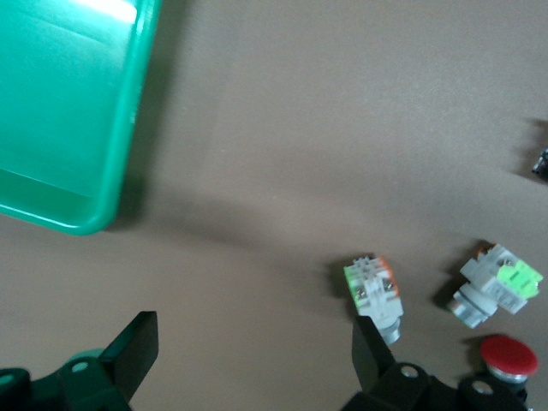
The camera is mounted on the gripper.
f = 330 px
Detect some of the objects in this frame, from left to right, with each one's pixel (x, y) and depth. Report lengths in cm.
- green plastic tray: [72, 72]; 21.4 cm
- white electrical switch component: [372, 284]; 22.8 cm
- white electrical switch component: [496, 277]; 23.5 cm
- red push button: [506, 354]; 26.7 cm

